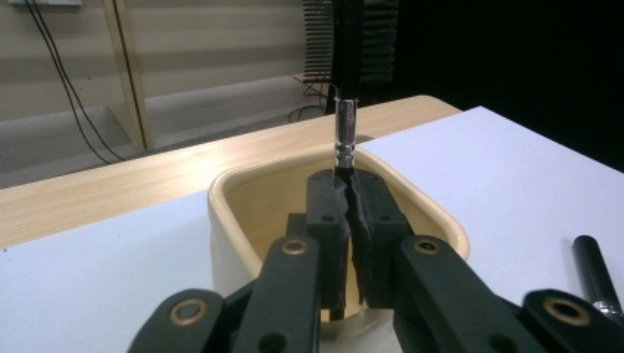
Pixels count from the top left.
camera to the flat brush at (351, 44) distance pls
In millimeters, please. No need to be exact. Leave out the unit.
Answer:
93
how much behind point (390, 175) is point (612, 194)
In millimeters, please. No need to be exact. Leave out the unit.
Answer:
220
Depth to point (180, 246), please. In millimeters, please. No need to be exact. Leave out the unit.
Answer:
226
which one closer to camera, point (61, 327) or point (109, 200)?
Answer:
point (61, 327)
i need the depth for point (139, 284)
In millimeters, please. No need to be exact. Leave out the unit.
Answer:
199
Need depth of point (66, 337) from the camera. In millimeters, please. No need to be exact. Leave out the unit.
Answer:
170
